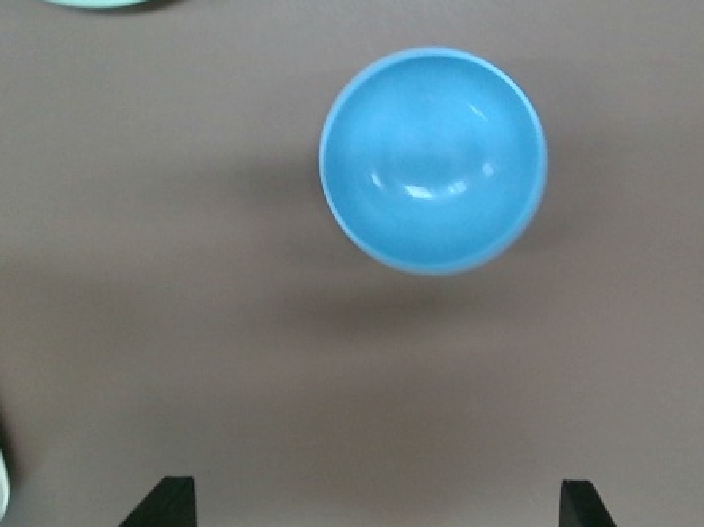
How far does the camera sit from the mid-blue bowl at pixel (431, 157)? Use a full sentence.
The camera sees the mid-blue bowl at pixel (431, 157) at a depth of 39.9 centimeters.

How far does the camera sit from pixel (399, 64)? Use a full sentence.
The camera sees pixel (399, 64) at a depth of 35.4 centimeters.

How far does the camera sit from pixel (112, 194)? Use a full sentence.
The camera sees pixel (112, 194) at a depth of 43.6 centimeters.

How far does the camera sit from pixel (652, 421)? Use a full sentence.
The camera sees pixel (652, 421) at a depth of 47.6 centimeters.

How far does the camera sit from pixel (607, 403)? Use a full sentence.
The camera sees pixel (607, 403) at a depth of 47.3 centimeters.

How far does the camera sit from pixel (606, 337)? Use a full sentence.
The camera sees pixel (606, 337) at a depth of 45.4 centimeters.

